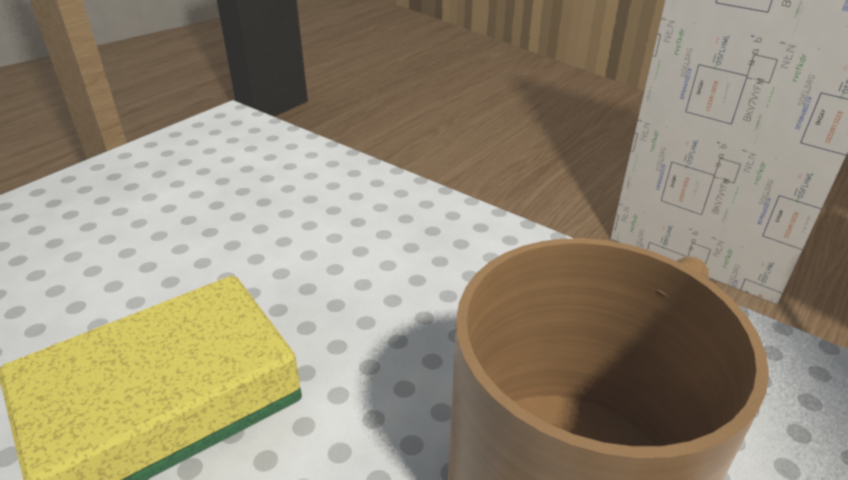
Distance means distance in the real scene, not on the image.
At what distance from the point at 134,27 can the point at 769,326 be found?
134.70 inches

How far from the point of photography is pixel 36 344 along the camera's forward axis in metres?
0.28

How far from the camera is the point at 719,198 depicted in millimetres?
1536

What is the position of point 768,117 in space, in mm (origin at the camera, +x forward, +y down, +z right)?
(1380, -269, 758)

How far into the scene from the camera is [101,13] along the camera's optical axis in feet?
9.79

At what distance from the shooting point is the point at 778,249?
150.6 centimetres

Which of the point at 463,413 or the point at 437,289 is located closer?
the point at 463,413

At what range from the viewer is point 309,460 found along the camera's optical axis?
0.768ft

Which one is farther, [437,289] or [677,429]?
[437,289]

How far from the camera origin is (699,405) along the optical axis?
0.20m

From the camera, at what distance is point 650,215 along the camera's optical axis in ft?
5.50

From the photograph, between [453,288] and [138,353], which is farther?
[453,288]

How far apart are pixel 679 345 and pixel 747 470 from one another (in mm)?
65

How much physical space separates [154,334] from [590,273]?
0.17 m

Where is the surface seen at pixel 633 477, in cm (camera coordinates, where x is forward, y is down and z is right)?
(14.7, 5.6, 4.9)

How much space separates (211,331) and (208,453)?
1.82 inches

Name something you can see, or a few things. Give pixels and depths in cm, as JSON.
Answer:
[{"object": "mug", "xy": [600, 367], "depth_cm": 23.9}]

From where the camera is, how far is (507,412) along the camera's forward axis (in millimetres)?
154
